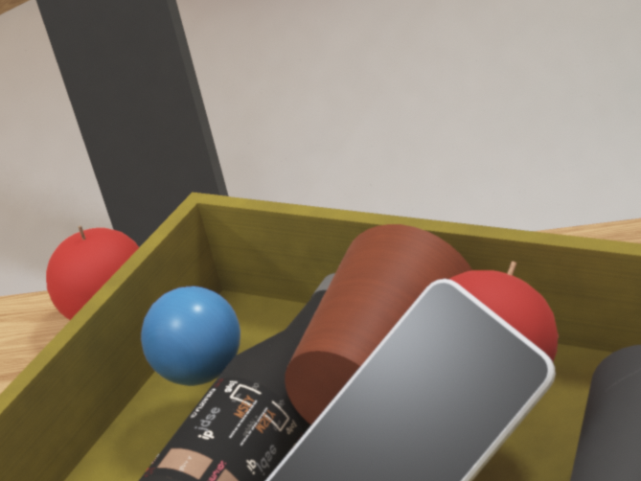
How much distance lies between the bottle seen at (x=229, y=434) and the surface at (x=245, y=159), point to point, in cm? Digits only.
190.6
How much distance lies between the ball seen at (x=191, y=335) and the surface at (x=392, y=275), point to point, in cm? Digits only.
11.6
How much distance lies between the surface at (x=264, y=194) and the surface at (x=493, y=245), point to point, in cm? Digits only.
169.1
How much distance lies between the surface at (x=479, y=125) and the surface at (x=432, y=77), point to point, in cm? Digits only.
26.6
How far back from the lens is the surface at (x=264, y=194), in cm? Digits only.
235.4
Given the bottle seen at (x=229, y=434) and the surface at (x=432, y=77), return the one farther from the camera.
surface at (x=432, y=77)
What's the camera depth reading for the ball seen at (x=191, y=335), in cm? Digits only.
64.8
